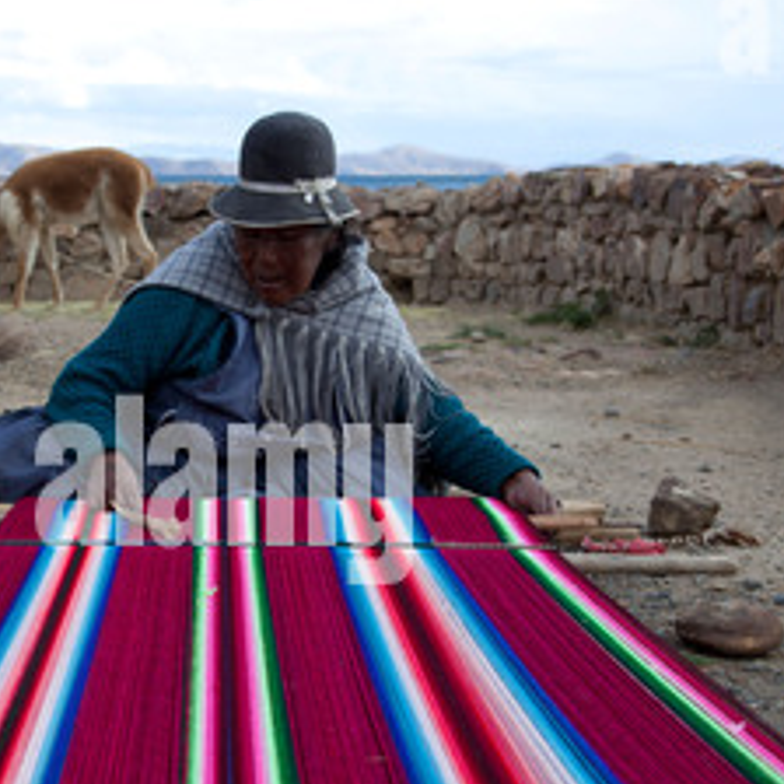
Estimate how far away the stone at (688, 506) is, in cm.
360.6
